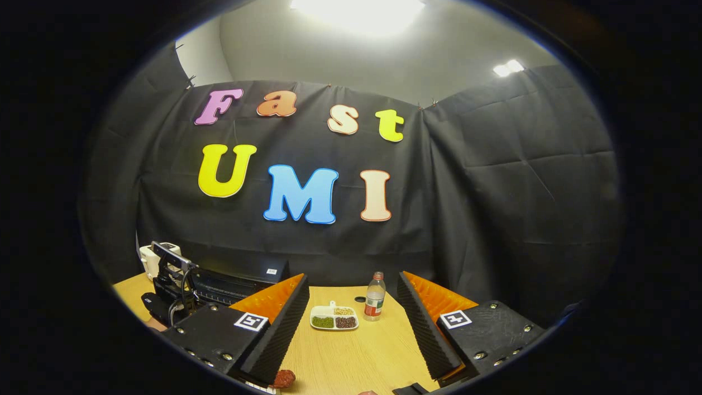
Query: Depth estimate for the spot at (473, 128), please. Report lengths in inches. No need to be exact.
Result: 31 in.
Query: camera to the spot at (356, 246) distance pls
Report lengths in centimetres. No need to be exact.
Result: 83 cm.
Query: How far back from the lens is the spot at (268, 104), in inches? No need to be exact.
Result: 32 in.
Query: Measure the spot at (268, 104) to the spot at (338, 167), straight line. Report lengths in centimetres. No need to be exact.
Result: 59 cm.
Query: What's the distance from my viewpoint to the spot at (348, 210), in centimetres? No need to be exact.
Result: 85 cm.
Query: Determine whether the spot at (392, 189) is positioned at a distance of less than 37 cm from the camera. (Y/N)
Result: N.
